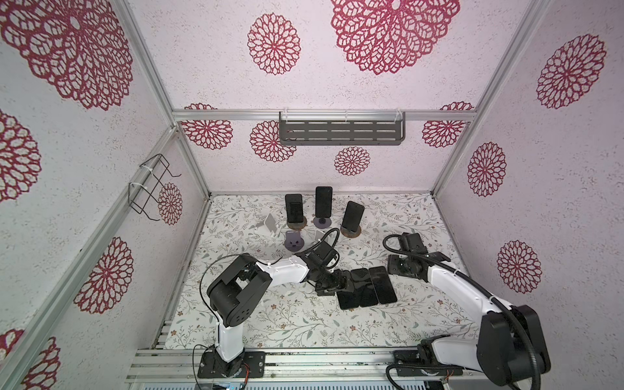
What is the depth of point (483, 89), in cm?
88.9
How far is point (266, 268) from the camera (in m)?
0.538
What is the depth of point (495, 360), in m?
0.429
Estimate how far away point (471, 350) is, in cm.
50.8
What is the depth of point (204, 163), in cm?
114.1
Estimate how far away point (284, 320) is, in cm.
84.5
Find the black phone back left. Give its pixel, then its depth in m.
(294, 203), 1.129 m
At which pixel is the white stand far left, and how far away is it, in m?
(270, 222), 1.034 m
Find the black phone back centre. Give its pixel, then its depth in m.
(324, 194), 1.015 m
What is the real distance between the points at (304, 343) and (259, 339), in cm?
15.0
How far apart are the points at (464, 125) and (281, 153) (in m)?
0.783
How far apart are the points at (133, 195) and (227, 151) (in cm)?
46.0
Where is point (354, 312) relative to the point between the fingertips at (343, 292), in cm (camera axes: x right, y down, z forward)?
3.8, 6.9, -1.2
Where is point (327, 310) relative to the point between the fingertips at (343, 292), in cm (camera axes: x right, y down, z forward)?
-6.0, 6.3, -1.5
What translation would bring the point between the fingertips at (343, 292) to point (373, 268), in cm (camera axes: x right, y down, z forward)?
13.4, -6.6, 9.4
